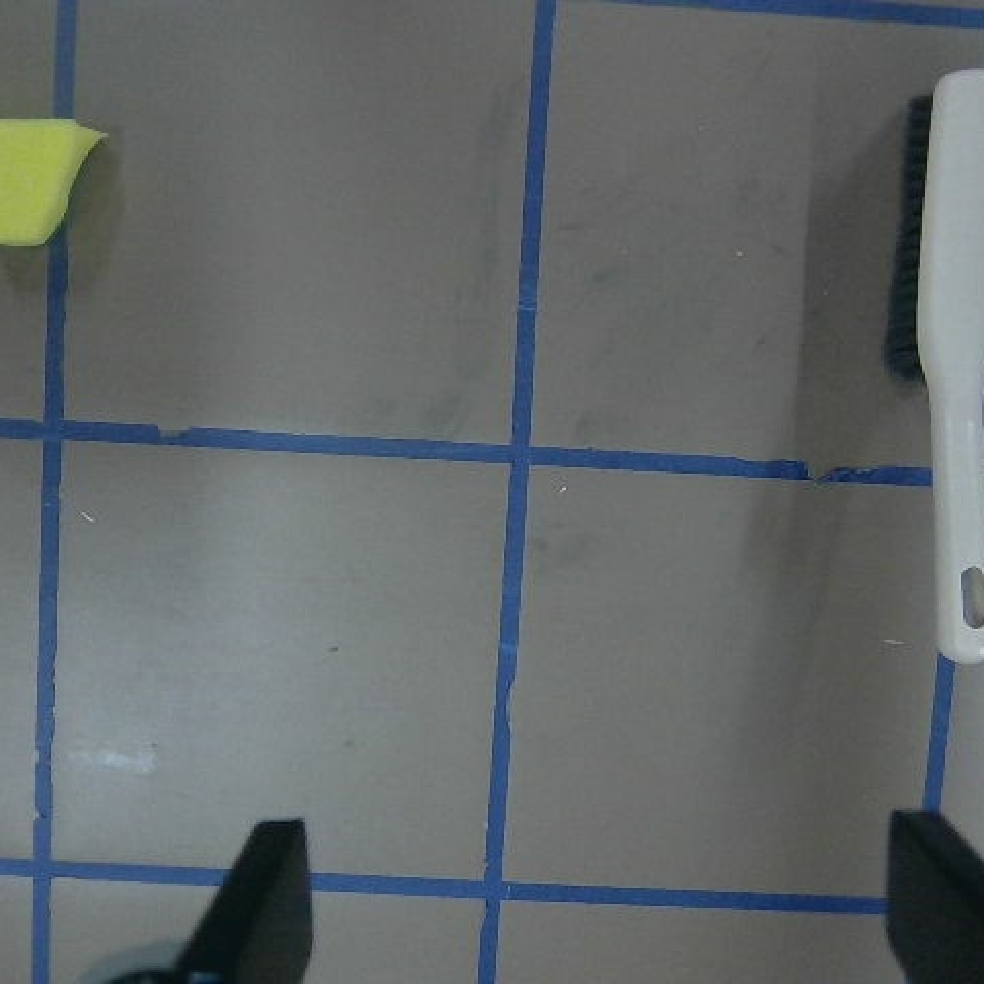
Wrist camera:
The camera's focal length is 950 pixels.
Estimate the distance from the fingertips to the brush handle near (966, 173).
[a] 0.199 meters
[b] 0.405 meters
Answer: [b] 0.405 meters
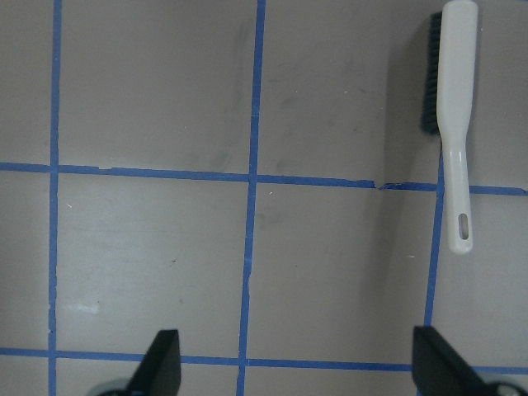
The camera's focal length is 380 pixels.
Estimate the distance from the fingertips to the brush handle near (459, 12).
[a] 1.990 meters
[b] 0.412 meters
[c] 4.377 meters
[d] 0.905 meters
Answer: [b] 0.412 meters
